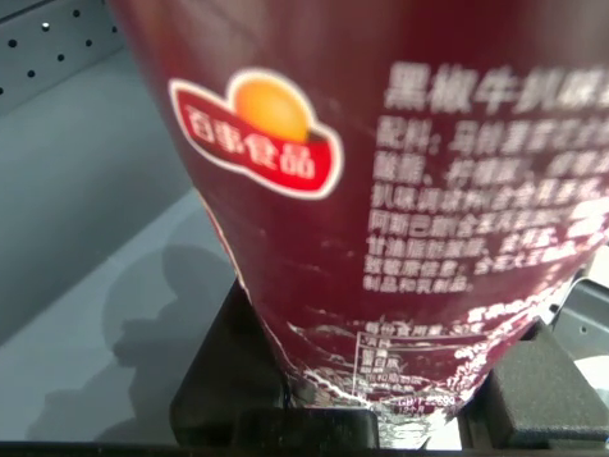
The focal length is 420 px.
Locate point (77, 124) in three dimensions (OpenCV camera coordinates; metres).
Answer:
(-0.160, -0.073, 0.304)

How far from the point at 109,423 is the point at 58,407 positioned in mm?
26

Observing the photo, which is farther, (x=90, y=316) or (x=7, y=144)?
(x=7, y=144)

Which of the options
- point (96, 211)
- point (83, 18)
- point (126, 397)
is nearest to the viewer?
point (126, 397)

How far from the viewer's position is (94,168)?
0.283 metres

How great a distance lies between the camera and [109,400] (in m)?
0.207

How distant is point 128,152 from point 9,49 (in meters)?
0.107

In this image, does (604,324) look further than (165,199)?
Yes

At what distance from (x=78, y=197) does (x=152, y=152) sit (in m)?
0.055

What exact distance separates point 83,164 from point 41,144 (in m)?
0.036

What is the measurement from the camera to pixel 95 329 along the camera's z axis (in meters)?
0.225

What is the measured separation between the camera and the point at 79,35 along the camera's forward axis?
12.90 inches

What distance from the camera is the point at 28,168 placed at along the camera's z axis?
0.280m

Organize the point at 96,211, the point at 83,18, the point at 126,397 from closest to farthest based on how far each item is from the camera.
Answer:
1. the point at 126,397
2. the point at 96,211
3. the point at 83,18

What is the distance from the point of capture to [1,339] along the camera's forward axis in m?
0.219

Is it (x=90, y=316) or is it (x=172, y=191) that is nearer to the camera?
(x=90, y=316)

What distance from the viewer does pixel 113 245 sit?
25.3 centimetres

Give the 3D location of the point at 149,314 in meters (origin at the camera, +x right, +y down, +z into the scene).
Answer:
(-0.084, 0.047, 0.232)

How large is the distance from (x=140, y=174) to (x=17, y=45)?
0.416 feet

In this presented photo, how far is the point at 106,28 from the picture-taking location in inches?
13.43

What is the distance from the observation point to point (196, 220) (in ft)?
0.875

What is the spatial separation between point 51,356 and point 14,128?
0.172 meters

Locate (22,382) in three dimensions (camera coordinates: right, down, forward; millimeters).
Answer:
(-137, 75, 209)
